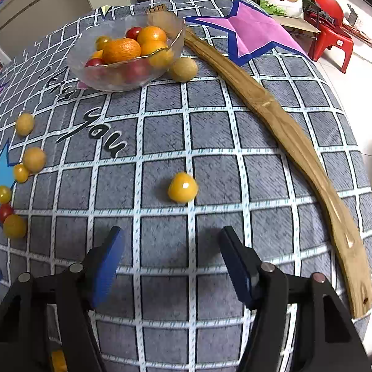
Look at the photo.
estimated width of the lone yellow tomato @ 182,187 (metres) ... 0.020
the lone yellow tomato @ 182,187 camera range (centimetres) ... 12.3
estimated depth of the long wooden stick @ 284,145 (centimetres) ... 12.9
